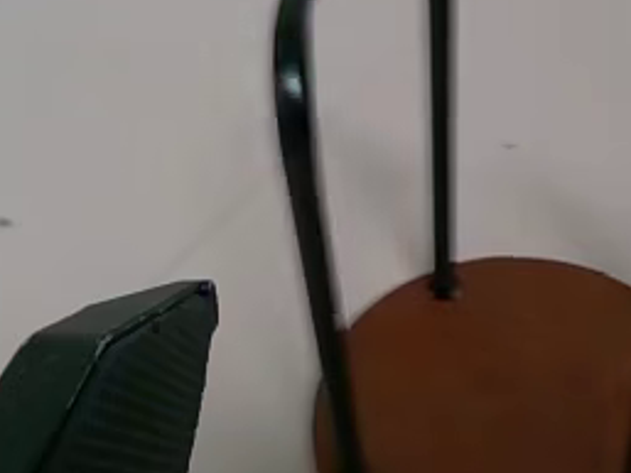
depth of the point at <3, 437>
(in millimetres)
70 millimetres
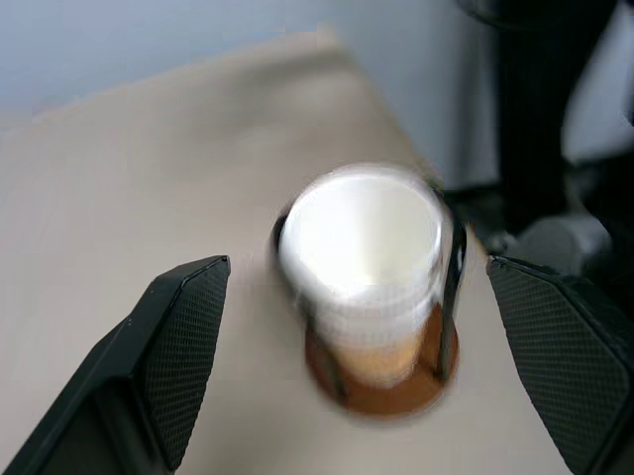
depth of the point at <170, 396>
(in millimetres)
67 millimetres
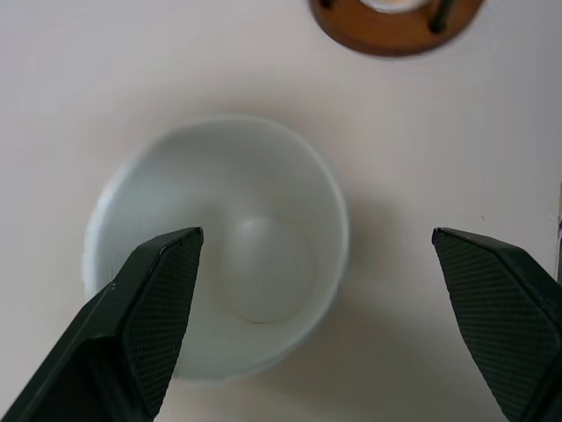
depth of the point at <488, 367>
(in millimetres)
78 millimetres
